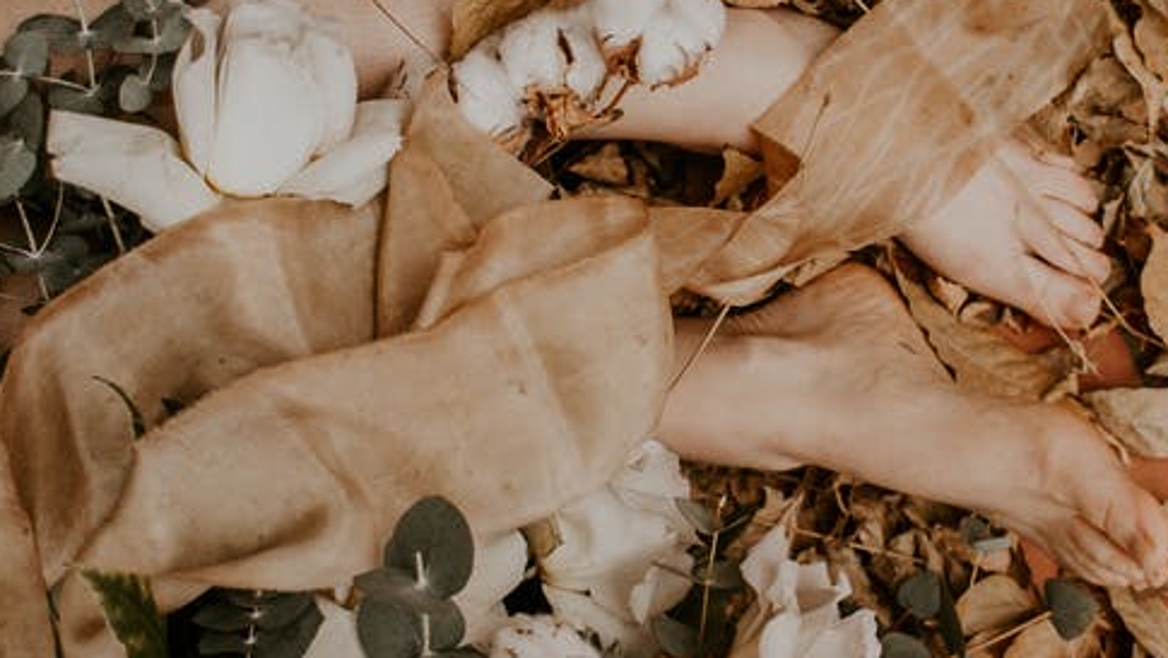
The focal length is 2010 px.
the white rose seen at (239, 124) camera distance (cm)	72.4
distance from camera to the tan gauzy scarf (cm)	75.9
camera range to the small green plant seen at (20, 73) (cm)	77.1
pixel (788, 350) camera range (cm)	95.2
depth reading for pixel (567, 49) (cm)	88.8
depth to pixel (319, 309) (cm)	79.1
straight-line distance the tan gauzy scarf seen at (400, 374) to pixel (567, 49) (cm)	19.6
